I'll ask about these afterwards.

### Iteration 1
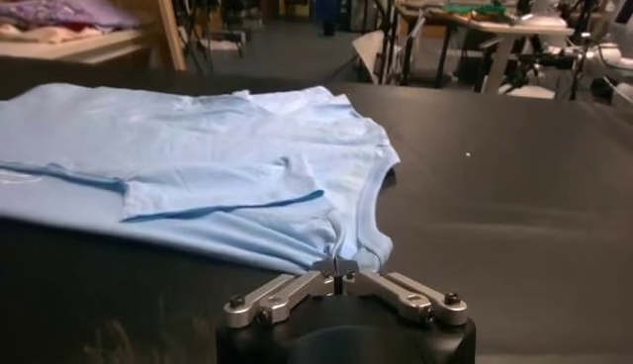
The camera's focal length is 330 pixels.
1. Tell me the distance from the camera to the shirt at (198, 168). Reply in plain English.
The shirt at (198, 168) appears at a camera distance of 0.315 metres.
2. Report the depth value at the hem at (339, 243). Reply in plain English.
The camera is separated from the hem at (339, 243) by 0.257 metres.
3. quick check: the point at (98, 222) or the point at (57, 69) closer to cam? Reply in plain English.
Comparing the point at (98, 222) and the point at (57, 69), the smaller distance from the camera belongs to the point at (98, 222).
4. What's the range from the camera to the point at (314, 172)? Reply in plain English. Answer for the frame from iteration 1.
Along the camera's viewing axis, the point at (314, 172) is 0.318 metres out.

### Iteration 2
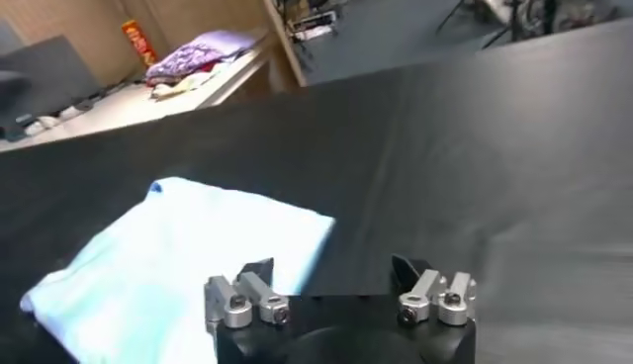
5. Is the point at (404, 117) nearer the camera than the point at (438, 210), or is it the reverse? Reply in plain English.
Between the point at (404, 117) and the point at (438, 210), the lens is nearest to the point at (438, 210).
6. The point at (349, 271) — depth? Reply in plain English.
The point at (349, 271) lies at roughly 0.277 metres from the camera.
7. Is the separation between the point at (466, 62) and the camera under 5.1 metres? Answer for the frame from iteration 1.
yes
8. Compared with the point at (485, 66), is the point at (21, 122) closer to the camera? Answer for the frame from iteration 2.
no
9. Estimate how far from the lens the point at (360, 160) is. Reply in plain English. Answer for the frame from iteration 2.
Along the camera's viewing axis, the point at (360, 160) is 0.410 metres out.
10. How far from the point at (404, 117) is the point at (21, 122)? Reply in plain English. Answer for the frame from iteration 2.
distance from the point at (21, 122) to the point at (404, 117) is roughly 1.678 metres
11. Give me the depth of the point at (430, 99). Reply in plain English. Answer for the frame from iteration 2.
Relative to the camera, the point at (430, 99) sits at a depth of 0.487 metres.
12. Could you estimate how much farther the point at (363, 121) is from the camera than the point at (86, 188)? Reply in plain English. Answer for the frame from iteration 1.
Depth-wise, the point at (363, 121) exceeds the point at (86, 188) by 0.125 metres.
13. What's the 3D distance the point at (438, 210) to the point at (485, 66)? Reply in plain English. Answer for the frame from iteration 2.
The vector from the point at (438, 210) to the point at (485, 66) has a length of 0.342 metres.
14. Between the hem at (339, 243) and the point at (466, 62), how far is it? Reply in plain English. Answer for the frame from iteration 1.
Straight-line distance, the point at (466, 62) to the hem at (339, 243): 3.904 metres.
